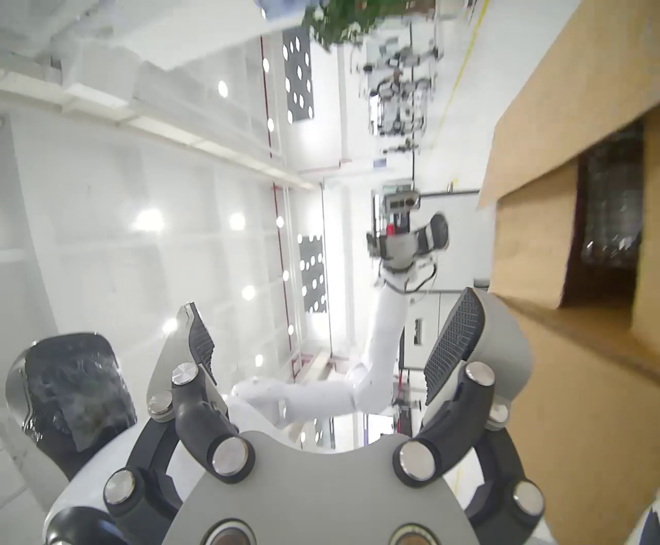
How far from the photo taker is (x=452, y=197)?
34.06 inches

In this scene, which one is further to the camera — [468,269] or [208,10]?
[208,10]

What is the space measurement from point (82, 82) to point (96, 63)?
35.0cm

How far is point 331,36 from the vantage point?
8.152 ft

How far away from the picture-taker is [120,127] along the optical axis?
4852 mm

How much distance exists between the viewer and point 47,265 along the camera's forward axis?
4.18 m

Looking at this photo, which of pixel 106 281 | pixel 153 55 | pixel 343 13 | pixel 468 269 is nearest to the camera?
pixel 468 269

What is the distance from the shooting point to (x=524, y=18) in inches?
57.82

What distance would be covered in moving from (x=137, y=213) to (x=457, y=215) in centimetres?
634.2

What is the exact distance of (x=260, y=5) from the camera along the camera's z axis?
2673 mm

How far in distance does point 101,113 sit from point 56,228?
2248mm

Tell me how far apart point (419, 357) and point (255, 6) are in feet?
13.27

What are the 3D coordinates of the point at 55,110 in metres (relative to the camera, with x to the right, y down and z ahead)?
(-4.767, -2.919, 4.001)

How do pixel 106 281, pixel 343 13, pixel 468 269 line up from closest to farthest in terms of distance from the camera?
pixel 468 269 → pixel 343 13 → pixel 106 281

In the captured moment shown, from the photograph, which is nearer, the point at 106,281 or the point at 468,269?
the point at 468,269

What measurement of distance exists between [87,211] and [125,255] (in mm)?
1046

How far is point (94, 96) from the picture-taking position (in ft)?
11.66

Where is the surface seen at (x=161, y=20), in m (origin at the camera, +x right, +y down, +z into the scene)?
(-2.042, -3.170, 2.827)

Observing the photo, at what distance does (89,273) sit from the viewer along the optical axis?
15.302 ft

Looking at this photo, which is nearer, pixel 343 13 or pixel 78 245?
pixel 343 13

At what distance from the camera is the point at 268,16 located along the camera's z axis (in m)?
2.83

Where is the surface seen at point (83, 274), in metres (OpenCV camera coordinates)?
(-4.577, 0.006, 4.601)

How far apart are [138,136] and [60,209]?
2079mm
